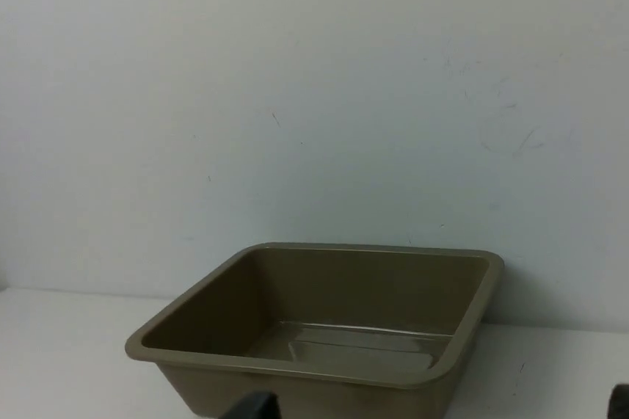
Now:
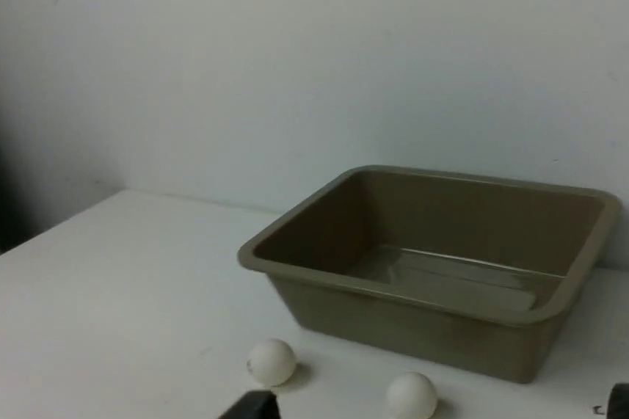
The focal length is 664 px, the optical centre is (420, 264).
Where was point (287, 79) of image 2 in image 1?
[171, 167]
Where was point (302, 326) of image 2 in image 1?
[196, 413]
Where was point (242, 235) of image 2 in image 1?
[131, 326]
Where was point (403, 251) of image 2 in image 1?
[302, 325]
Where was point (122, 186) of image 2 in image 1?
[5, 285]
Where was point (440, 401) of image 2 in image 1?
out of view
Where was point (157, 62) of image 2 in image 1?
[35, 157]
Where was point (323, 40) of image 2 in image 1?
[204, 128]
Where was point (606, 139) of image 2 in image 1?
[481, 205]
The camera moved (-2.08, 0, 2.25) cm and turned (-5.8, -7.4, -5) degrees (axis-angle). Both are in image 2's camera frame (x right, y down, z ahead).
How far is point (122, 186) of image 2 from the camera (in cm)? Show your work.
In image 1: (5, 285)
Lens distortion: small
Without the rotation = (5, 285) rotated by (5.8, 7.4, 5) degrees = (117, 188)
Disparity in x = 117 - 122 = -5 px, too small to triangulate
Depth ≈ 101.5 cm
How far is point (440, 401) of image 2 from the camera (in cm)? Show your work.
In image 1: out of view, so can't triangulate
Depth ≈ 55.0 cm
